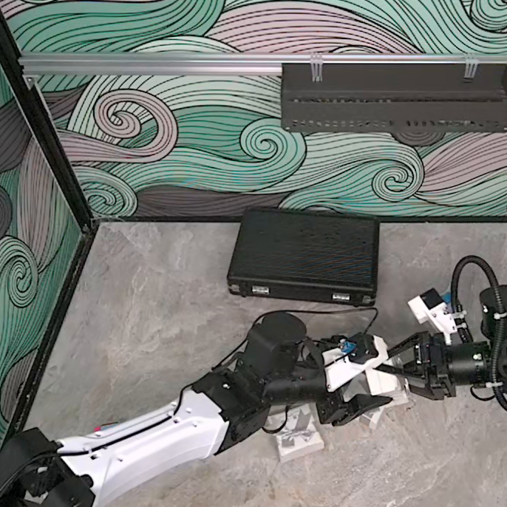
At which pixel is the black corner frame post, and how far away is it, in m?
(80, 214), 1.237 m
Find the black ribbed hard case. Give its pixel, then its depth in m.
(312, 254), 1.167 m
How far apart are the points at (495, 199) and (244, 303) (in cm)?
62.7
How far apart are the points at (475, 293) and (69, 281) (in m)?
0.878
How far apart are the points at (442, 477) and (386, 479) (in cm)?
9.0
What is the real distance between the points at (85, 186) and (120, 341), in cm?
39.4
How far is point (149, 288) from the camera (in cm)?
111.5
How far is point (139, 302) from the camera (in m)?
1.092
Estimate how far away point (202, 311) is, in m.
1.083
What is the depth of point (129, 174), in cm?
118.4
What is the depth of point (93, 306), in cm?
108.8
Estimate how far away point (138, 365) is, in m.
1.004
